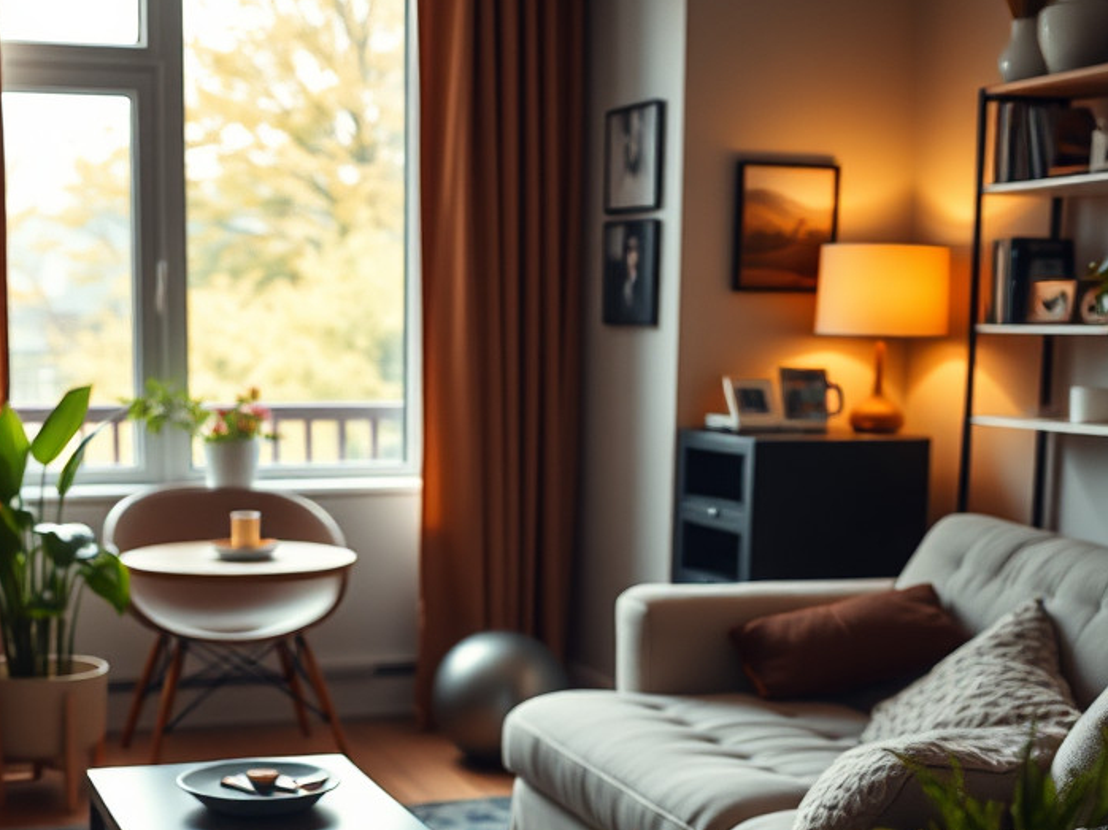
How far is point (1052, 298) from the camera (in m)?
4.04
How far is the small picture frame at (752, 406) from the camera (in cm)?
452.7
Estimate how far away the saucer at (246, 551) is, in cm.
448.8
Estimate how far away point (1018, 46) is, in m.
4.09
